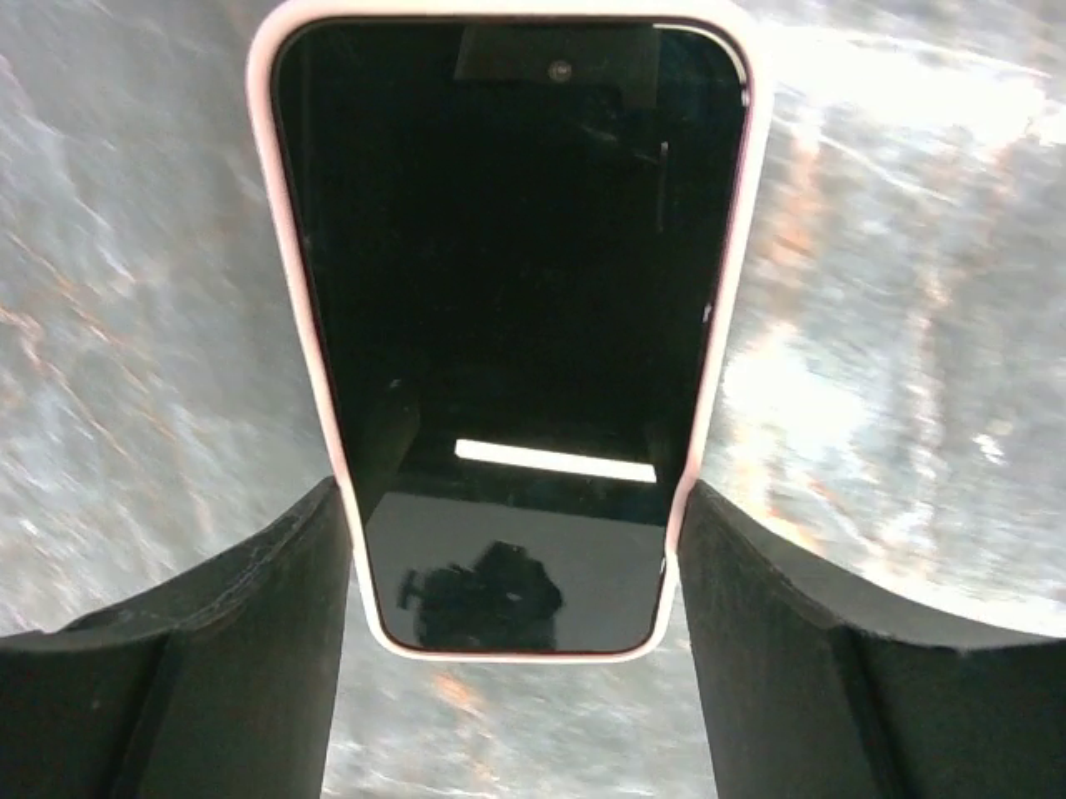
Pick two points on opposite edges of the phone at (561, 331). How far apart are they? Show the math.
True size ≈ 7.6 cm
Edge pixels: (298, 331), (727, 331)
Size in pixels = 727 − 298 = 429 px
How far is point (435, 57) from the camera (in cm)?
9.0
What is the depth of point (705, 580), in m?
0.12
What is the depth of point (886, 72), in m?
0.11
